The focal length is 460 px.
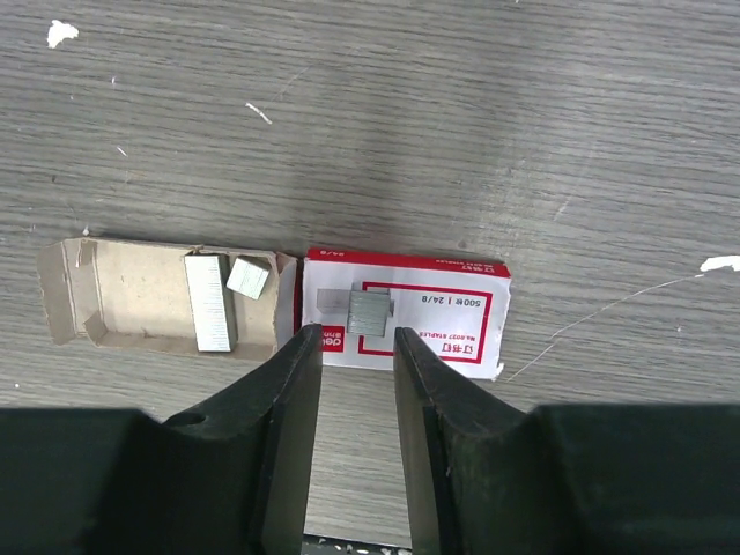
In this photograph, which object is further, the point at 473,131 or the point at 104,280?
the point at 104,280

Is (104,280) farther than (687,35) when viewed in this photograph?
Yes

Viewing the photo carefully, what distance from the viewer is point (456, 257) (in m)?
0.16

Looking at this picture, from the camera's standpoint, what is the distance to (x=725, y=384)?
0.17m

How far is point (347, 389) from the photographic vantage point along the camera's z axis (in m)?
0.18

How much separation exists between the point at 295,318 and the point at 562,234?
0.313 feet

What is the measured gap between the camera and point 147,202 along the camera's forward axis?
15.6cm

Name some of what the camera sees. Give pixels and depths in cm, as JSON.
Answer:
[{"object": "short block", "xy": [370, 309], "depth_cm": 15.0}, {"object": "red-and-white box", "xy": [463, 328], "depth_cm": 15.3}, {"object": "staples", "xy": [211, 301], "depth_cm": 15.9}, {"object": "small chip", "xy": [246, 278], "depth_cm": 15.7}, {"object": "open cardboard tray", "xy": [75, 289], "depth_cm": 16.2}]

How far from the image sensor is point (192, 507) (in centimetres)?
4.5

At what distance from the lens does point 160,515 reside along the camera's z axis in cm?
3.9

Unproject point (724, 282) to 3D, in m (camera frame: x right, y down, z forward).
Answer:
(0.124, 0.000, 0.155)

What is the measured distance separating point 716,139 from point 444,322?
10.2cm

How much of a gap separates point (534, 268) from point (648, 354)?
0.06 meters

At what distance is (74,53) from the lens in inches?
5.56

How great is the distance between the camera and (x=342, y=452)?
187mm

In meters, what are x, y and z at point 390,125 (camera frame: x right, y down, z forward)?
(0.008, -0.050, 0.143)

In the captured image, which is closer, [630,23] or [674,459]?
[674,459]

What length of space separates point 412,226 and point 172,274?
3.44 inches
